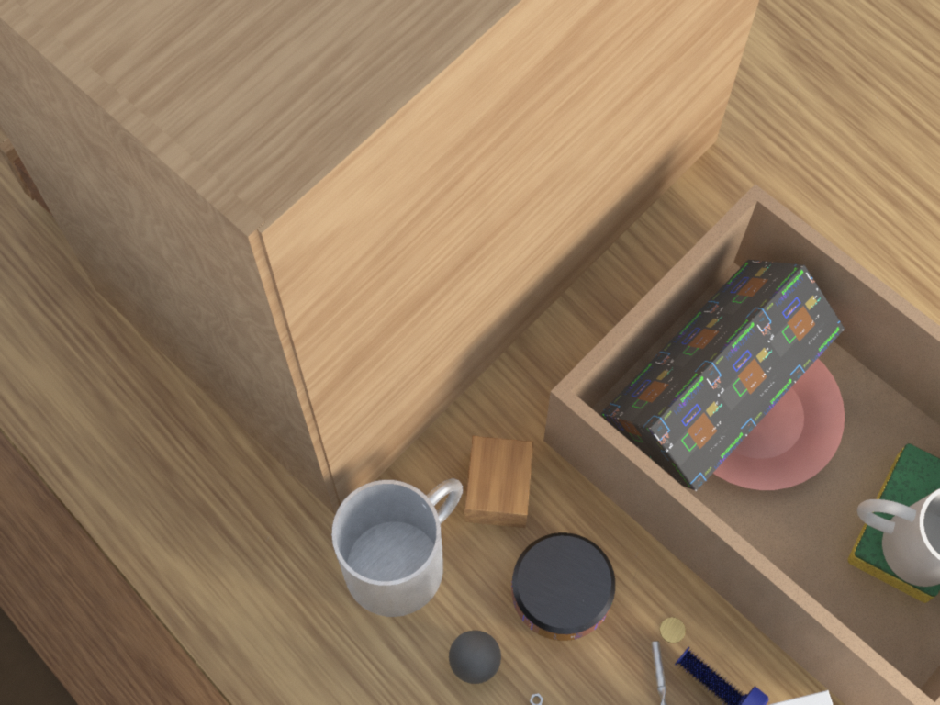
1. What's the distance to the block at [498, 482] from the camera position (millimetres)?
about 1184 mm
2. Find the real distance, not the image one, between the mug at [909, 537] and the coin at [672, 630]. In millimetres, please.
about 207 mm
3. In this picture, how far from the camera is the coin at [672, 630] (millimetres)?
about 1176 mm
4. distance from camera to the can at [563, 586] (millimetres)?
about 1157 mm
